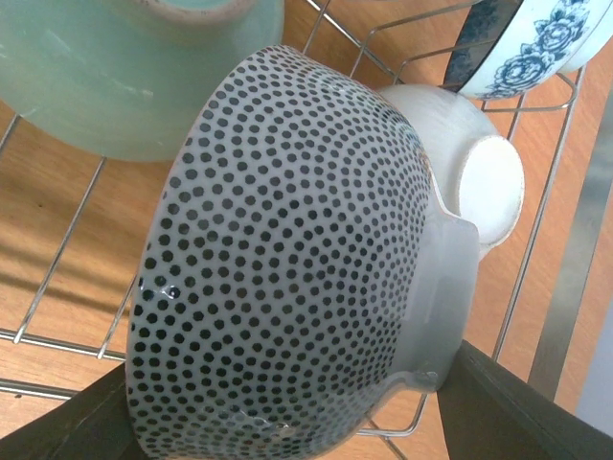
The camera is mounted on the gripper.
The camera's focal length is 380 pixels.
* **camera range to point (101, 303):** 6.9 in
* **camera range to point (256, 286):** 2.4 in
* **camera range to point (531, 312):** 15.5 in
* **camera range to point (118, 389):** 2.6 in
